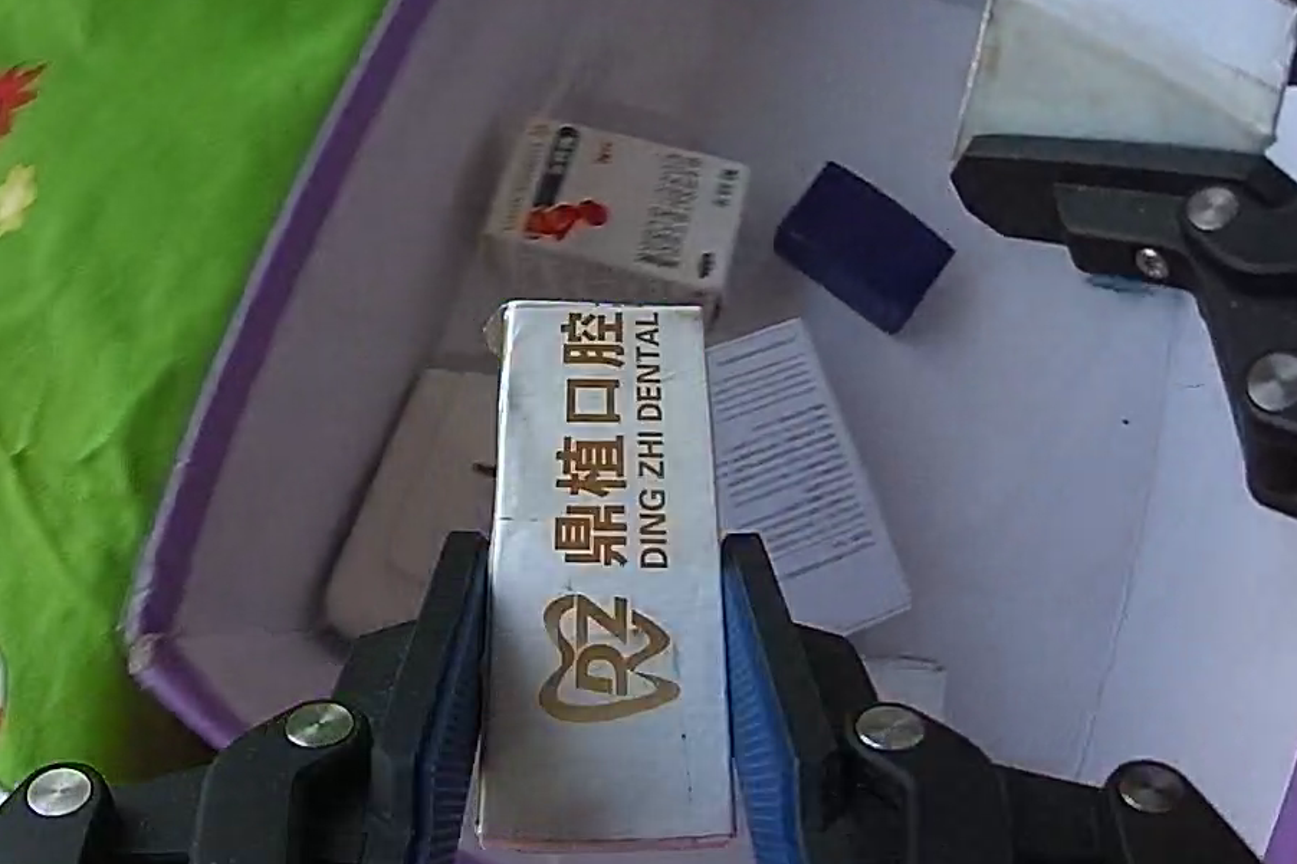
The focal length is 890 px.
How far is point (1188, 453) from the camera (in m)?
0.232
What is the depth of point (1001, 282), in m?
0.270
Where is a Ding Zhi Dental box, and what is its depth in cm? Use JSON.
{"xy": [604, 567], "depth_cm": 10.9}
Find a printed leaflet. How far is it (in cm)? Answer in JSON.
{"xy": [798, 466], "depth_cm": 22.0}
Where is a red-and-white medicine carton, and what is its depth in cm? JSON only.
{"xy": [620, 217], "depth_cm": 23.9}
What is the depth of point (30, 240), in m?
0.173
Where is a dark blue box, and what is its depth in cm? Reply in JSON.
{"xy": [864, 245], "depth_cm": 25.5}
